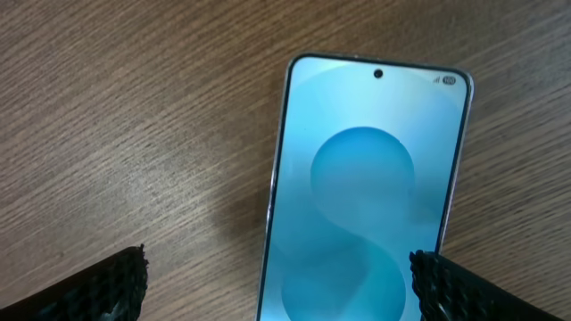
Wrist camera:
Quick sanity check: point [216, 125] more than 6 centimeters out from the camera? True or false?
true
